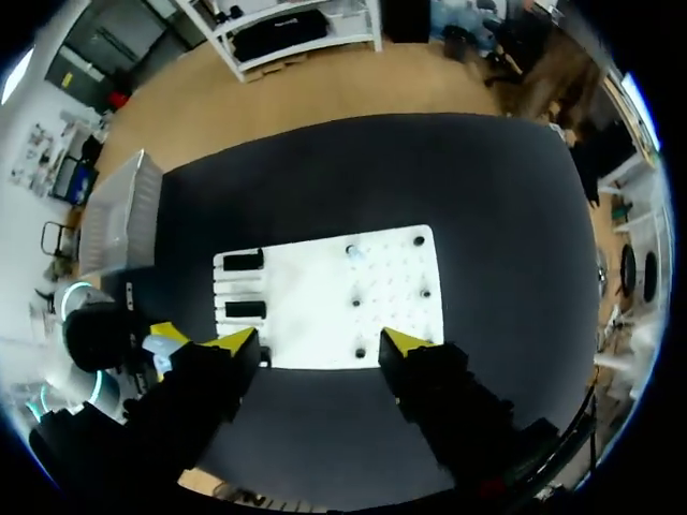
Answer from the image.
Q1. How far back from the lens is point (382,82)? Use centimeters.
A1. 113.9

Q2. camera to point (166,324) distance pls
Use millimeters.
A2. 170

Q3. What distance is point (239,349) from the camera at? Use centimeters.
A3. 8.1

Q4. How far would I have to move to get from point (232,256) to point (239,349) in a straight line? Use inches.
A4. 8.4

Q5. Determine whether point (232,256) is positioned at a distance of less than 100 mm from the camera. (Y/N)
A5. N

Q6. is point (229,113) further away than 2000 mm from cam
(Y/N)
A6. N

